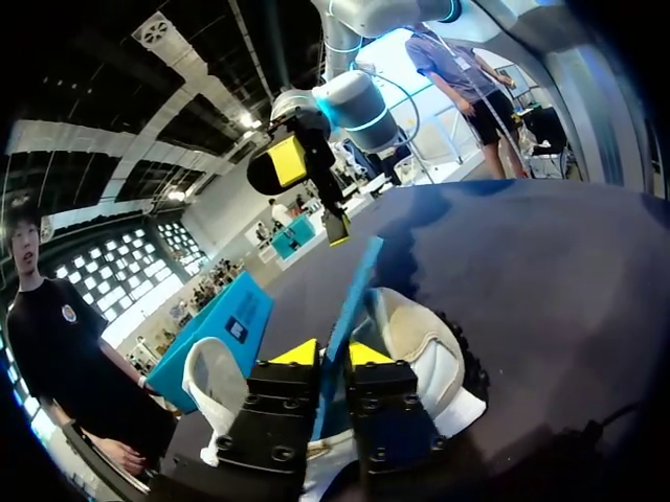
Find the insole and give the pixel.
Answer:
(351, 288)

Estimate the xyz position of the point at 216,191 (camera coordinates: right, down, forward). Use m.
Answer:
(-4.221, -2.315, 6.954)

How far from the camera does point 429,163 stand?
345.7 cm

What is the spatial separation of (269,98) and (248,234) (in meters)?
4.97

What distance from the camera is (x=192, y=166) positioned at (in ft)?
19.95

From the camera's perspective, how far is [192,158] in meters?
5.75

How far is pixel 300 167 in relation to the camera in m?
0.16

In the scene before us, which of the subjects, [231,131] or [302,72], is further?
[231,131]

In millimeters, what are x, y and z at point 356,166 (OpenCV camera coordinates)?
(411, -1591, 3708)

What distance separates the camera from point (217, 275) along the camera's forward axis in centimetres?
713.4

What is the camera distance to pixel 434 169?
3.02m

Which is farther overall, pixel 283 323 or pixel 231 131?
pixel 231 131

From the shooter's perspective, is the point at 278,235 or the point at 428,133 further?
the point at 428,133

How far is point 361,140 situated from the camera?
1.293 ft

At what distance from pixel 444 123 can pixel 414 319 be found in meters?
3.47

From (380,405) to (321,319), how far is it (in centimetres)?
34.0

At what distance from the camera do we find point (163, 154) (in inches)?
176.37

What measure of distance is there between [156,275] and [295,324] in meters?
8.44
